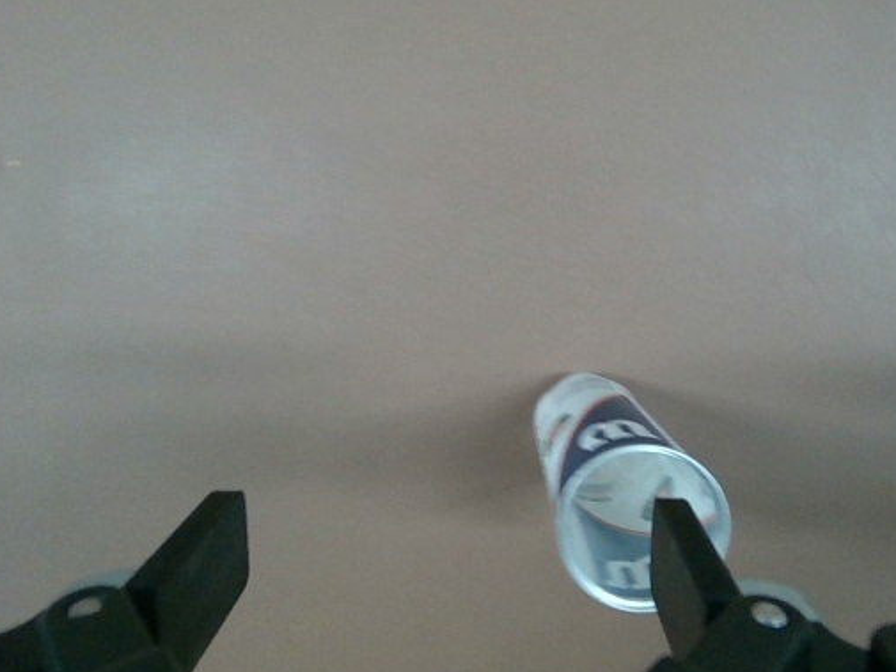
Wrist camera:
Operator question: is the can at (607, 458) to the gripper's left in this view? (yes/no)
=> no
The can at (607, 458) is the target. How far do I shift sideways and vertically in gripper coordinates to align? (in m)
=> right by 0.064, down by 0.038
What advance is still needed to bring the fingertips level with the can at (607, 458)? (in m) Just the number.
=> 0.158
